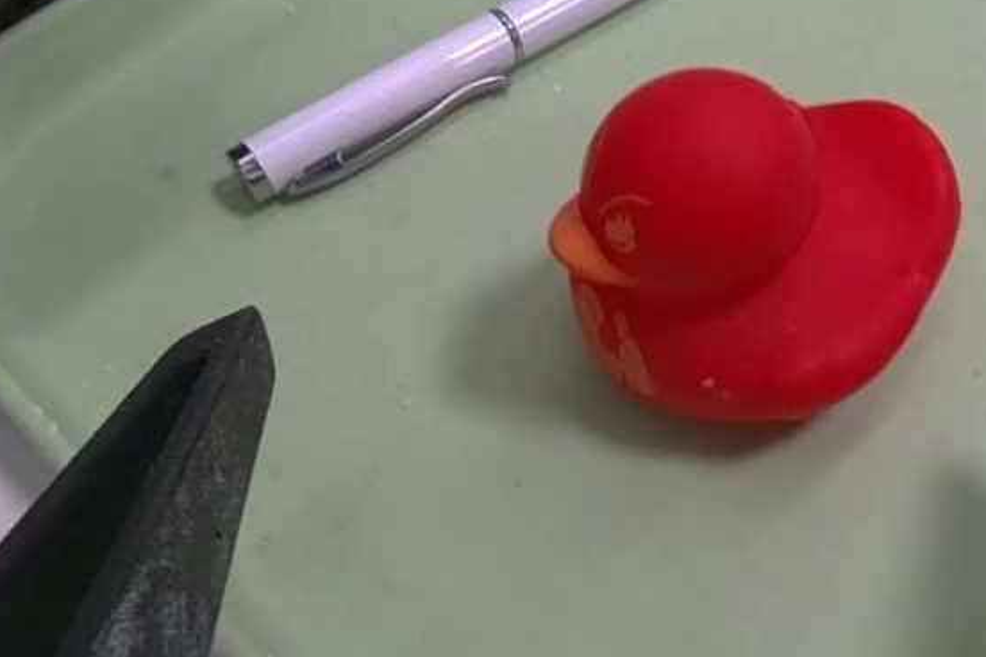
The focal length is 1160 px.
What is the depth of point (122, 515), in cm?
9.1
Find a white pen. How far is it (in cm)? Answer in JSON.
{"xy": [376, 113], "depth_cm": 17.3}
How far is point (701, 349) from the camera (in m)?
0.136
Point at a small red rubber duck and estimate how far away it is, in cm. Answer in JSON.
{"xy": [758, 224], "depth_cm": 12.6}
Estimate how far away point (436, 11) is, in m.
0.193
